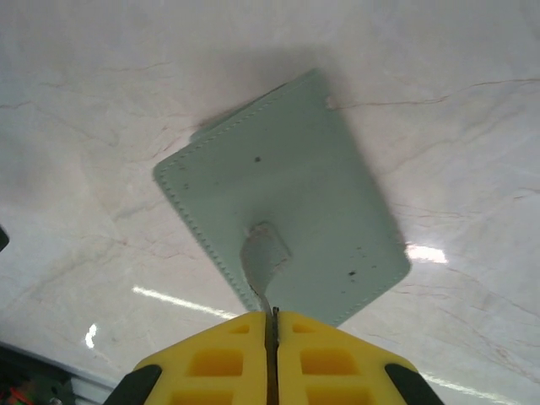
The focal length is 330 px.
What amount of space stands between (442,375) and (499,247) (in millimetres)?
89

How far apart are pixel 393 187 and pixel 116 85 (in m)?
0.155

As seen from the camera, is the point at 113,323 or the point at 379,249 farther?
the point at 113,323

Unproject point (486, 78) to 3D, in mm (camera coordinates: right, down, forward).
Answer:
(89, -50, 132)

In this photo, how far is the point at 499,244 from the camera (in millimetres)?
155

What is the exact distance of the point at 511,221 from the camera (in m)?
0.150

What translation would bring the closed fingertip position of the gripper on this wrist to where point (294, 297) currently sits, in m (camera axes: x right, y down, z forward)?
(0.012, 0.009, 0.064)

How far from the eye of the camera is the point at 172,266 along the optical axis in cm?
21.8

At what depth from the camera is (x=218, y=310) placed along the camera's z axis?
8.74 inches

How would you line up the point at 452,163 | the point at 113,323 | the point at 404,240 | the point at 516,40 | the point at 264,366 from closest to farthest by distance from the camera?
the point at 264,366
the point at 516,40
the point at 452,163
the point at 404,240
the point at 113,323

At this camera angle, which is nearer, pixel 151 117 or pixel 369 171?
pixel 369 171

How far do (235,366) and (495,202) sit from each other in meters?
0.140

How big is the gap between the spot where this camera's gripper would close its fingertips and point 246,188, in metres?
0.066

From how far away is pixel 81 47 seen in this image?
0.176 m

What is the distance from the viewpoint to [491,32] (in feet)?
0.414

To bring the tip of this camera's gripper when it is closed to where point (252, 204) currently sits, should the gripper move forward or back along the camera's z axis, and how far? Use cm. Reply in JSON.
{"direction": "forward", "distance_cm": 5.2}

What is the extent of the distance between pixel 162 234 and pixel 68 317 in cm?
13.8

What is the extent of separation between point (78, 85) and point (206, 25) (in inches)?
3.36

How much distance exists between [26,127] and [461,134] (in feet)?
0.806

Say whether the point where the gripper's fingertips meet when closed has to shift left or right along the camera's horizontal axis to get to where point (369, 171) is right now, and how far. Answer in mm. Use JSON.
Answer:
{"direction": "right", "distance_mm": 48}

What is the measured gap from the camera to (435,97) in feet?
0.458

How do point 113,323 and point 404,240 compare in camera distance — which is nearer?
point 404,240

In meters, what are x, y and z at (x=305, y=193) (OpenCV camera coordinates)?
(0.017, -0.004, 0.148)

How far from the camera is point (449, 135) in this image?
0.144 m

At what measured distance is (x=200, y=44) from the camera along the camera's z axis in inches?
6.22

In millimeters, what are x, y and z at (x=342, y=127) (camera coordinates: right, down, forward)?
(36, -35, 153)

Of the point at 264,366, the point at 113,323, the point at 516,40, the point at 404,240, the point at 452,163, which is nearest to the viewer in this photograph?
the point at 264,366
